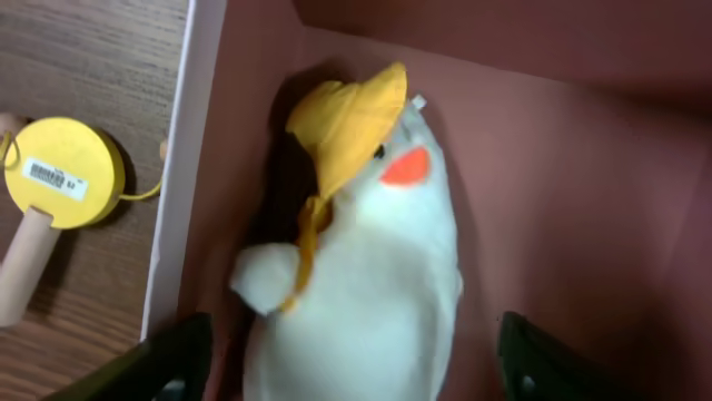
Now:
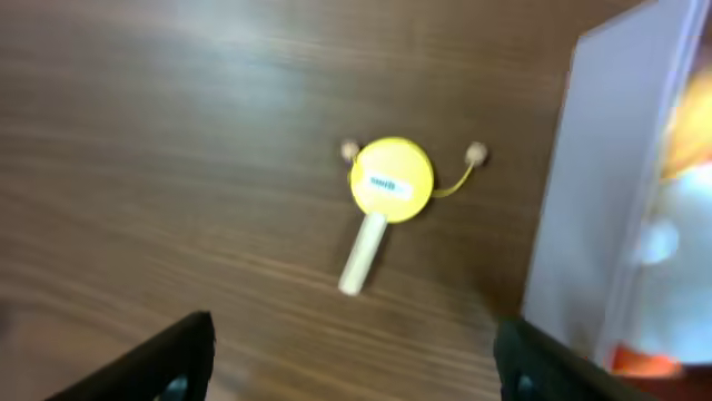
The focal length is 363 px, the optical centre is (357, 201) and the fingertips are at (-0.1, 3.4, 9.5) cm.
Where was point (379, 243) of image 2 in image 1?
[45, 256]
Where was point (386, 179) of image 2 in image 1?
[53, 170]
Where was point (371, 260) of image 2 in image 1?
[31, 278]
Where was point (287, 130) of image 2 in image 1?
out of view
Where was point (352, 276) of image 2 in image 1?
out of view
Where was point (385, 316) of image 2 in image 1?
[66, 356]
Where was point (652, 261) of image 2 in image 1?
[257, 308]
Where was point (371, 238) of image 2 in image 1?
[21, 248]
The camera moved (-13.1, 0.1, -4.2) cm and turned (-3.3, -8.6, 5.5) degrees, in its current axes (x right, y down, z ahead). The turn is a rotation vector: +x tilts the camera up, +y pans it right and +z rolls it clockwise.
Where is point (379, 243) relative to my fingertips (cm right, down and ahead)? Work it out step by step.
Match in image 1: (45, 256)
Lens distortion: small
Without the rotation = (45, 256) rotated by (3.3, 8.6, -5.5) degrees = (136, 254)
Parallax in x = 136 - 379 = -243 px
Pixels from centre = 136 - 357 = -221 px
Depth = (focal length * move right - pixels from centre * move ahead) / parallax = (363 * (-13.1) - (-221) * (-4.2)) / (-243) = (-4755.3 - 928.2) / (-243) = -5683.5 / (-243) = 23.4 cm
Right of the camera = (x - centre x) * depth / focal length = (379 - 357) * 23.4 / 363 = 1.4 cm
Down from the camera = (y - centre y) * depth / focal length = (243 - 201) * 23.4 / 363 = 2.7 cm
Offset = (right, down, depth) - fingertips = (1.4, 2.7, 23.4) - (-0.1, 3.4, 9.5) = (1.5, -0.7, 13.9) cm
Would the fingertips close on that exact spot? no
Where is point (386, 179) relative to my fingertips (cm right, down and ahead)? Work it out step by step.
Match in image 1: (53, 170)
Lens distortion: small
Without the rotation = (53, 170) rotated by (3.3, 8.6, -5.5) degrees = (133, 177)
Parallax in x = 133 - 386 = -253 px
Pixels from centre = 133 - 357 = -224 px
Depth = (focal length * move right - pixels from centre * move ahead) / parallax = (363 * (-13.1) - (-224) * (-4.2)) / (-253) = (-4755.3 - 940.8) / (-253) = -5696.1 / (-253) = 22.5 cm
Right of the camera = (x - centre x) * depth / focal length = (386 - 357) * 22.5 / 363 = 1.8 cm
Down from the camera = (y - centre y) * depth / focal length = (179 - 201) * 22.5 / 363 = -1.4 cm
Offset = (right, down, depth) - fingertips = (1.8, -1.4, 22.5) - (-0.1, 3.4, 9.5) = (1.9, -4.8, 13.0) cm
Would the fingertips close on that exact spot? no
